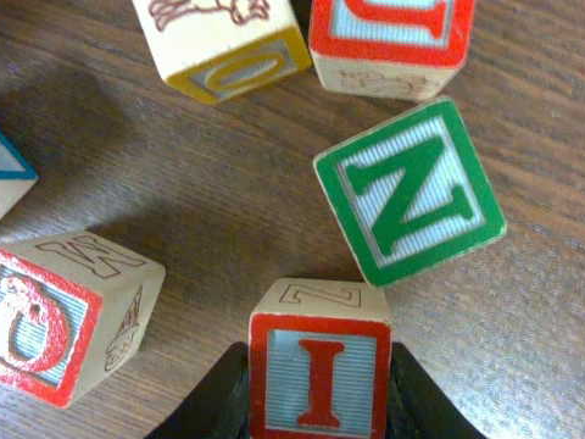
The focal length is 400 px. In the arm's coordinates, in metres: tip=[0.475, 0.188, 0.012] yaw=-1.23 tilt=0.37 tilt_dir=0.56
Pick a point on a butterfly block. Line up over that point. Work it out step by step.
Butterfly block: at (67, 290)
Going straight down, the gripper lands at: (313, 363)
Gap right in the image ≈ -0.055 m
Gap up in the image ≈ 0.018 m
Image right, in the arm's axes = (cos(yaw), sin(yaw)) = (cos(-1.23), sin(-1.23)) = (0.334, -0.942)
Image up, in the arm's axes = (-sin(yaw), cos(yaw)) = (0.942, 0.334)
Move = gap right × image right + gap up × image up = -0.055 × (0.334, -0.942) + 0.018 × (0.942, 0.334) = (-0.001, 0.058) m
Target = tip + move = (0.475, 0.188) + (-0.001, 0.058) = (0.474, 0.246) m
Length of the move = √((-0.001)² + 0.058²) = 0.058 m
Lined up to begin with (within 0.02 m)? 0.058 ≥ 0.02, so no
